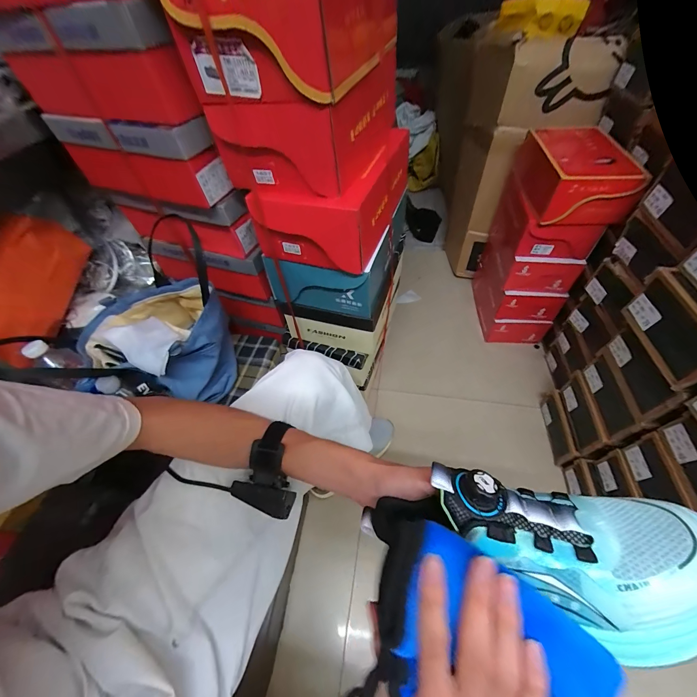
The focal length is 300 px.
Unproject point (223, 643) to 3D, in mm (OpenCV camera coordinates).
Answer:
(-146, 345, 347)

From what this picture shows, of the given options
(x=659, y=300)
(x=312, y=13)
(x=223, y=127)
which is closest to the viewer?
(x=312, y=13)

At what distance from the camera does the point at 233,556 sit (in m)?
0.372

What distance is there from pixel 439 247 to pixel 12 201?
1470 millimetres

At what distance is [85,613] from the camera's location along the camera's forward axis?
309 millimetres

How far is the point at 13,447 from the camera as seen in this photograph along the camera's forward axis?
0.226m

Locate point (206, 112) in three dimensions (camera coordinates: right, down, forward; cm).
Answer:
(-19.8, -32.8, 41.3)

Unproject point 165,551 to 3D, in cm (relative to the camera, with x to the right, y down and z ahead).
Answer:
(-21.4, 23.8, 34.8)

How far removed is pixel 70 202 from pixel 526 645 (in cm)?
113.0

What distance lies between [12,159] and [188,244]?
36.4 centimetres

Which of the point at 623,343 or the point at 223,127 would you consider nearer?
the point at 223,127

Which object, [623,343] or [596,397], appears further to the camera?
[596,397]

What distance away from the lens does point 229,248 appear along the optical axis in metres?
0.605

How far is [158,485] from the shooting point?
0.382m

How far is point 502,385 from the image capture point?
0.974m

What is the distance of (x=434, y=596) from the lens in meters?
0.202

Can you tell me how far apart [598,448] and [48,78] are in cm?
127.6

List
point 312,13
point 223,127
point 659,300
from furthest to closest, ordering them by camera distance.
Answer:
point 659,300
point 223,127
point 312,13

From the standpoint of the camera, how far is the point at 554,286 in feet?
2.930

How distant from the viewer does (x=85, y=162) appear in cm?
58.5

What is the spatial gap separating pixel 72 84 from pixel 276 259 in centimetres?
42.2

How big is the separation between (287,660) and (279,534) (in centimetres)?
58.5

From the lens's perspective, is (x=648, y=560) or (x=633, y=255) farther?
(x=633, y=255)
